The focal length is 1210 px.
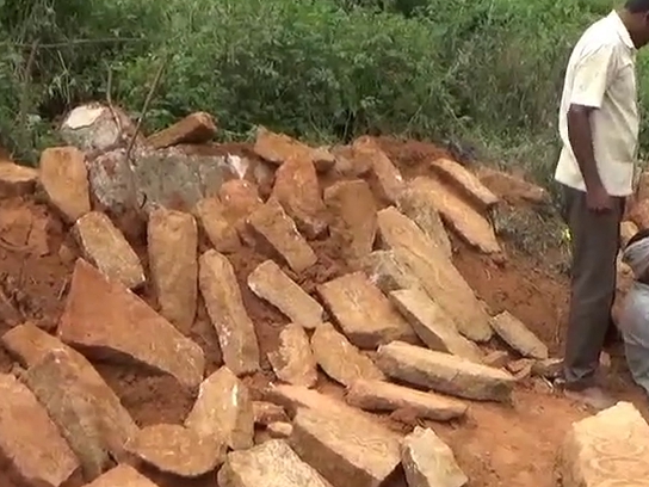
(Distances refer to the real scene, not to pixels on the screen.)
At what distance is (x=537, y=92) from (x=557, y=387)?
3.25 meters

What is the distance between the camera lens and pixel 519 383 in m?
5.13

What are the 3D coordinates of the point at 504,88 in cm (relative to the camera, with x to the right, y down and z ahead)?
(117, -101, 788)

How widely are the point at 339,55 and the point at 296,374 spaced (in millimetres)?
2333

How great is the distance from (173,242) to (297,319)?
631mm

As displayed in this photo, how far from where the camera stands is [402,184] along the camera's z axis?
6191 mm

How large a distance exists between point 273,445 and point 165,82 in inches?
98.2

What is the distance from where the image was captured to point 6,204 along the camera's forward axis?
17.4ft

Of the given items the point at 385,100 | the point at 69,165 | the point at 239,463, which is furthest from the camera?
the point at 385,100

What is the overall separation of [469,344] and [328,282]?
69 centimetres

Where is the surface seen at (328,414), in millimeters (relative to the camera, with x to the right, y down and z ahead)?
(16, 647, 4531)

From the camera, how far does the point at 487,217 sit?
250 inches

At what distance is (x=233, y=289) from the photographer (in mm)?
5184

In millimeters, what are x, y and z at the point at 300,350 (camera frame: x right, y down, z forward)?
(-101, 445, 5016)

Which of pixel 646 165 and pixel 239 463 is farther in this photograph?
pixel 646 165

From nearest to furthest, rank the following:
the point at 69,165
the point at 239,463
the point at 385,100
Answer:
1. the point at 239,463
2. the point at 69,165
3. the point at 385,100

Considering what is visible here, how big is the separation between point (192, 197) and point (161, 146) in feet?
0.99

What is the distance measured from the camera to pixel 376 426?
178 inches

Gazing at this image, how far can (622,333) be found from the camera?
17.1ft

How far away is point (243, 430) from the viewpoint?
4519 millimetres

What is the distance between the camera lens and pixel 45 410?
14.7 feet

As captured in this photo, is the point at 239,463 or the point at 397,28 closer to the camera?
the point at 239,463
